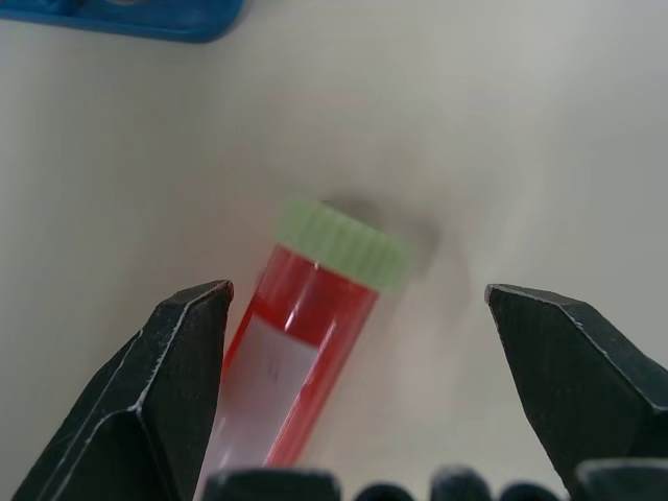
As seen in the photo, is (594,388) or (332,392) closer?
(594,388)

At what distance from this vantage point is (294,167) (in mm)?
124

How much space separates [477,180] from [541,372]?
0.198 ft

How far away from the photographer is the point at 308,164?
0.12 meters

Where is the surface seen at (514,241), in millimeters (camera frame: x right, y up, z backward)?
(54, 3, -119)

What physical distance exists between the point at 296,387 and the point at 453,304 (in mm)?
50

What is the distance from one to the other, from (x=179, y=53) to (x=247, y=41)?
0.075 feet

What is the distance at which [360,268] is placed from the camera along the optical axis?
0.10 metres

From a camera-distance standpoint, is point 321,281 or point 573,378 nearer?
point 573,378

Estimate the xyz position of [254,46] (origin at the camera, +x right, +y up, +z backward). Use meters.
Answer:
(-0.023, 0.065, -0.129)

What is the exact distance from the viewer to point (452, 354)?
0.382 feet

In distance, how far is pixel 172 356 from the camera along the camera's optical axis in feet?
0.21

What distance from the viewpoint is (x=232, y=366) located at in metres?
0.10

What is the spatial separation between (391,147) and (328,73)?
1.20 inches

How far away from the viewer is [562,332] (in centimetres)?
7.3

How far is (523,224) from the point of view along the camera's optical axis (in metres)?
0.12
